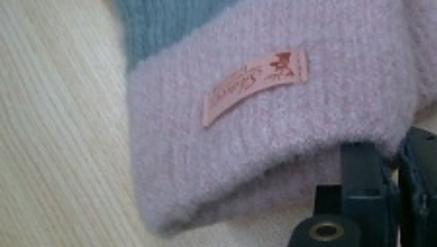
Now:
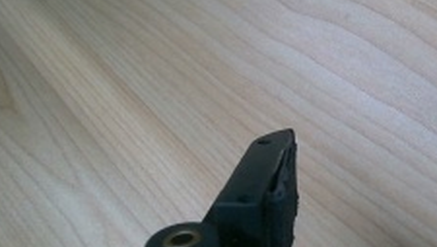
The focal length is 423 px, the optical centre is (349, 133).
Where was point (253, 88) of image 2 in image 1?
out of view
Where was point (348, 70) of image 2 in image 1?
out of view
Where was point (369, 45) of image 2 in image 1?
out of view
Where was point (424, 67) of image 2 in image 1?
out of view
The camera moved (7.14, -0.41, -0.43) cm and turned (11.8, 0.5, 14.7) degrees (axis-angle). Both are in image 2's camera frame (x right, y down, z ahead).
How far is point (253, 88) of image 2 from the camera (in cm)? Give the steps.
In image 1: out of view, so can't triangulate
Estimated depth ≈ 16.5 cm
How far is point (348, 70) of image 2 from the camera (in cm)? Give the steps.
In image 1: out of view, so can't triangulate
Estimated depth ≈ 16.5 cm
